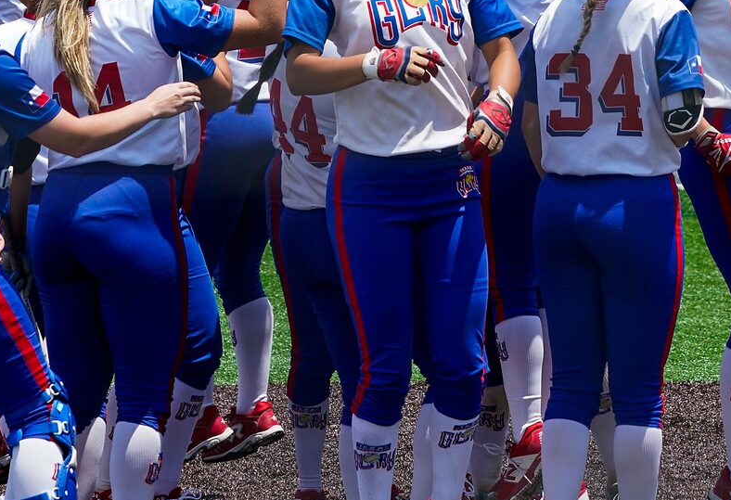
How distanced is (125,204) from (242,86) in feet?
9.47

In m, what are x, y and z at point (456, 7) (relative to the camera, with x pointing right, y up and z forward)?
(0.26, 0.68, 8.68)

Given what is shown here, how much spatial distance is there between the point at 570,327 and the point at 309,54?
1.11 meters

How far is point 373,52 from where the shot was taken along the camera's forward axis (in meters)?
8.24

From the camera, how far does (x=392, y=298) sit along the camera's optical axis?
8.53m

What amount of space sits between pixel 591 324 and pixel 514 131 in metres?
1.54

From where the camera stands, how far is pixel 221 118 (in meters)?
11.2

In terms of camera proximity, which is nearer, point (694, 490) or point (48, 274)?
point (48, 274)

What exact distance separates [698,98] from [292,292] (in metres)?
2.34

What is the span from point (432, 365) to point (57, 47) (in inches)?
54.5

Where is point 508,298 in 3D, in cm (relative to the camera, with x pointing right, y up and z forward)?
(48, -16, 1044)

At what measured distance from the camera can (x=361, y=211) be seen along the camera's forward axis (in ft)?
28.1

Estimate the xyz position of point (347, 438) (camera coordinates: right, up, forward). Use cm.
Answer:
(-5, -55, 915)

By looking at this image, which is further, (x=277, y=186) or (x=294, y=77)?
(x=277, y=186)

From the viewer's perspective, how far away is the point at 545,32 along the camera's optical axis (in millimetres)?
8936

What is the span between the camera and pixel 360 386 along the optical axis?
8.69 meters

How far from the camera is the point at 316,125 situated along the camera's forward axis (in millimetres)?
9769

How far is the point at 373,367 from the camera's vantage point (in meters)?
8.61

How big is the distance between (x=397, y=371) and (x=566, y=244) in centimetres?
62

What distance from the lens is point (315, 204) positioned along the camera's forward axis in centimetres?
964

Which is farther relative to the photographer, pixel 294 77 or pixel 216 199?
pixel 216 199
